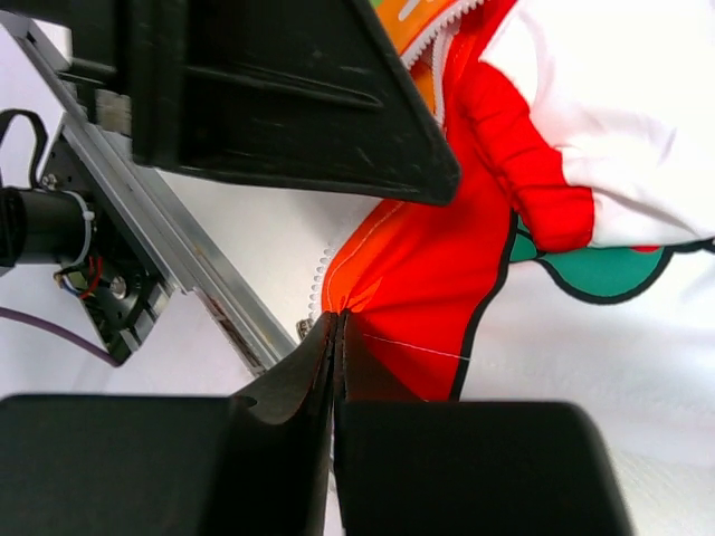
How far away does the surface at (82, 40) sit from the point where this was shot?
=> 96 mm
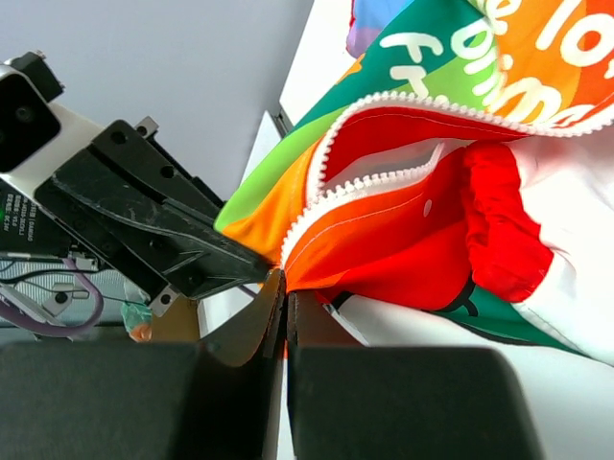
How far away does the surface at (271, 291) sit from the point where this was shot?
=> 115 mm
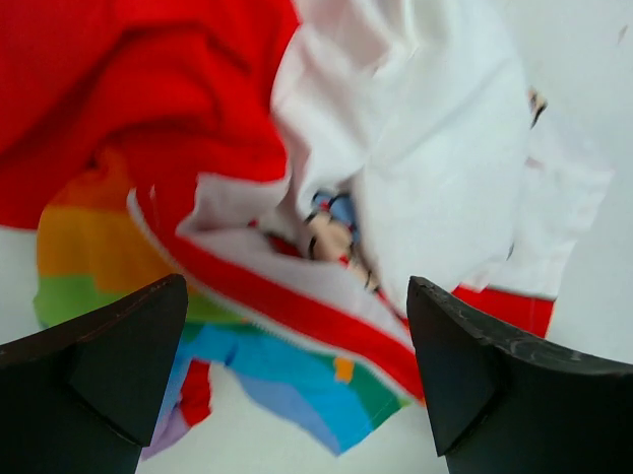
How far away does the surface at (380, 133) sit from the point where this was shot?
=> 221 mm
